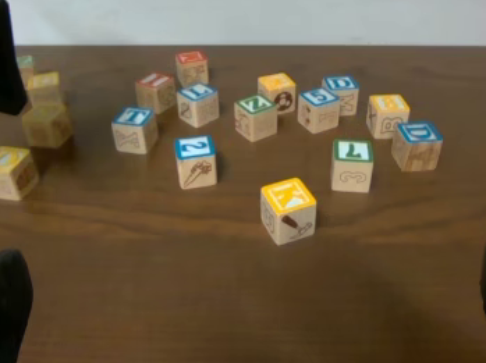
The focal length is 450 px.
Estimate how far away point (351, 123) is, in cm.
44.2
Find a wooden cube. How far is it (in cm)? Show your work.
Pixel: (288, 205)
Opposite edges: (280, 182), (297, 240)
Apparent size = √((297 − 280)² + (240 − 182)²) = 60 px
True size ≈ 4.1 cm
Depth = focal length × true size ÷ apparent size = 450 × 4.1 ÷ 60 = 30.7 cm
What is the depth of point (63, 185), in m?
0.370
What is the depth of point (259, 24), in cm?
60.0
